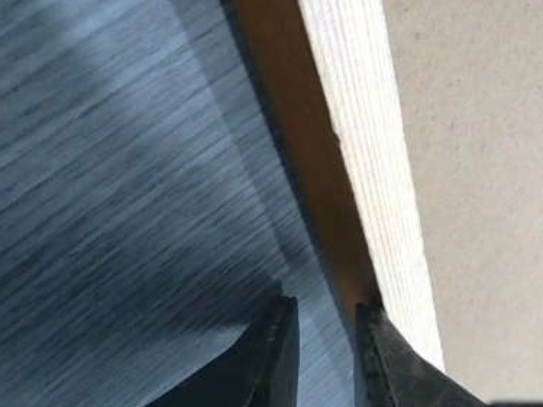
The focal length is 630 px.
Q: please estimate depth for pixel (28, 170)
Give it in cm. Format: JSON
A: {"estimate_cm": 9.7}
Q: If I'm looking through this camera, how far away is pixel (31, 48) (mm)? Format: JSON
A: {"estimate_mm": 90}
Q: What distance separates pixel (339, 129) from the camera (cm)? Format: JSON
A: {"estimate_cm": 11.3}
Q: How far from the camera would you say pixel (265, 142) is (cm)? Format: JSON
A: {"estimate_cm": 12.3}
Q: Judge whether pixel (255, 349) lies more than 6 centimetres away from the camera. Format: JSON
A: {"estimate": true}
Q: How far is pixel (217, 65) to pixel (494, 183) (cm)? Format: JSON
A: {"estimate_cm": 10.5}
